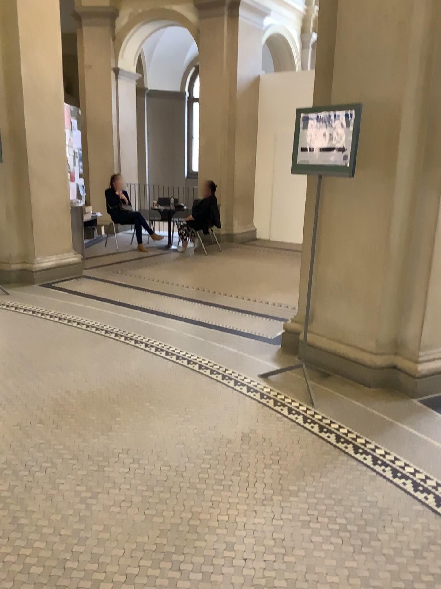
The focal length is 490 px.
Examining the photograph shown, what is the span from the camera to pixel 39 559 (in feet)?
6.11

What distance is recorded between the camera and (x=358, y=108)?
3.06 meters

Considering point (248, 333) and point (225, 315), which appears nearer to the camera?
point (248, 333)

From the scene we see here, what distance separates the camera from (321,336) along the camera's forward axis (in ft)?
12.3

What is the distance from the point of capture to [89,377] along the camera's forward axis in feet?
11.2

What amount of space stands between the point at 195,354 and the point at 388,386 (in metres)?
1.46

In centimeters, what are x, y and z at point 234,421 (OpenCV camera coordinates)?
(8, 76, 290)

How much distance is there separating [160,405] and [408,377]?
1.67m

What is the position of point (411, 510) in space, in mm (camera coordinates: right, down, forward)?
(839, 963, 2166)

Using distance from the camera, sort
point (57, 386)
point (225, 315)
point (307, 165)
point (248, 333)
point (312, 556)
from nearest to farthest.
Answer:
1. point (312, 556)
2. point (307, 165)
3. point (57, 386)
4. point (248, 333)
5. point (225, 315)

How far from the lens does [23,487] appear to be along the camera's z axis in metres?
2.25

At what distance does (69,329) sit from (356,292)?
250cm

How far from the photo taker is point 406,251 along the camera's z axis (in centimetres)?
328

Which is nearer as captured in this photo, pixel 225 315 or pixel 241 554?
pixel 241 554

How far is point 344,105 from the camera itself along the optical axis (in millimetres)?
3195

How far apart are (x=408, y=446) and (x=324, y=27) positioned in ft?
9.01

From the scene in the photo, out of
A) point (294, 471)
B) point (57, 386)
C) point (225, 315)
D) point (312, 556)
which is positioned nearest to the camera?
point (312, 556)

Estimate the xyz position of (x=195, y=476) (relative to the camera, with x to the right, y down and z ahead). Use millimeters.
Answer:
(-127, 888, 2373)

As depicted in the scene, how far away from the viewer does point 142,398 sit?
315 cm

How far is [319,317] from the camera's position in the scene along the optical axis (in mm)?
3756

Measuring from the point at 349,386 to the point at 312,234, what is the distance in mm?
1137

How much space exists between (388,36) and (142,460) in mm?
2869

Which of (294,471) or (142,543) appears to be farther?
(294,471)
